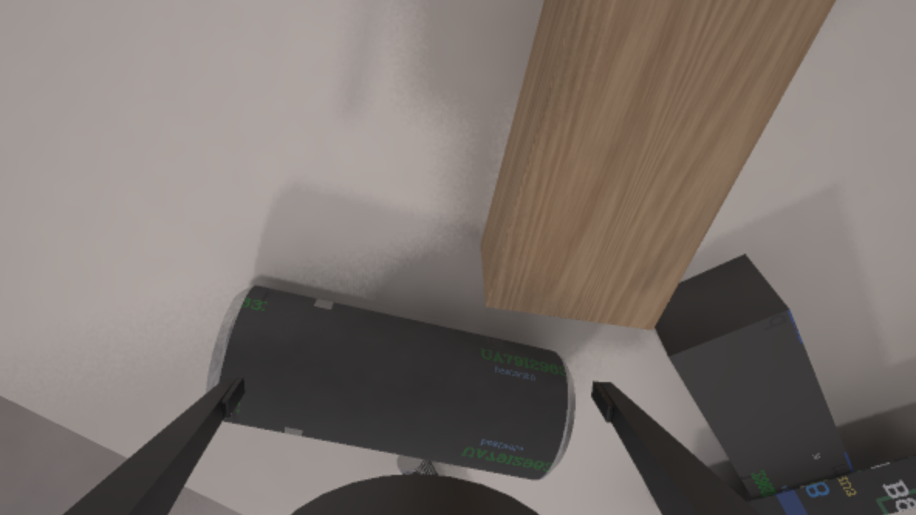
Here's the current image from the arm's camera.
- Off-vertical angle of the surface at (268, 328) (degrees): 20°
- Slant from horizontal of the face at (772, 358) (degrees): 0°
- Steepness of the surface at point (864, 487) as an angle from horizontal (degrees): 62°
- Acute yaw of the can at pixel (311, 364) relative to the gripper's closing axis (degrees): 14°
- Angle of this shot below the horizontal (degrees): 56°
